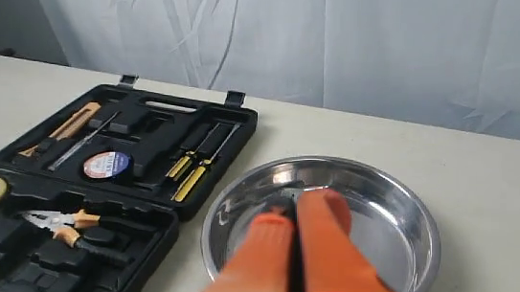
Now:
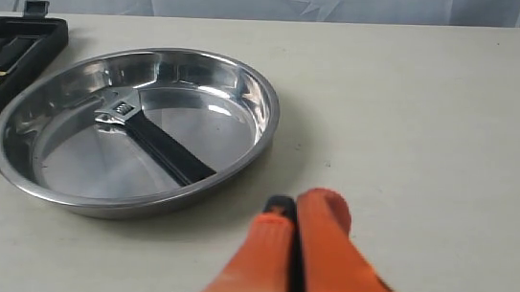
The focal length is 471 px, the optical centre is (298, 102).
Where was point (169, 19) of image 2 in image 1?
[338, 113]
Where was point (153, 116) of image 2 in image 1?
hidden
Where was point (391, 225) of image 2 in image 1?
out of view
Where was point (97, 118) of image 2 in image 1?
hidden
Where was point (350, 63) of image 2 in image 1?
[515, 193]
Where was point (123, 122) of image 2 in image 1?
hidden
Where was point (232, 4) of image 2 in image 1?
[396, 100]
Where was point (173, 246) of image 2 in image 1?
out of view
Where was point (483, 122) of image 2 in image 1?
out of view
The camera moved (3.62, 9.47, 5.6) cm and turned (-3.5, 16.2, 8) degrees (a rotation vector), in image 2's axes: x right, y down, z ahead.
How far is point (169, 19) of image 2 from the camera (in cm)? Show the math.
Same point in image 1: (338, 113)
Lens distortion: small
Without the rotation = (338, 113) rotated by (3.5, -16.2, -8) degrees = (203, 88)
Parallax in y = 88 − 19 = 69 px
Pixels from centre = 88 − 102 = -14 px
Depth = (focal length × move down − pixels from centre × move ahead) ÷ parallax = (471 × 9.47 − (-14) × 5.6) ÷ 69 = (4460.37 − (-78.4)) ÷ 69 = 4538.77 ÷ 69 = 65.8 cm
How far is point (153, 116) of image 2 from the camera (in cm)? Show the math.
Same point in image 1: hidden, so can't triangulate
Estimated depth ≈ 46.8 cm
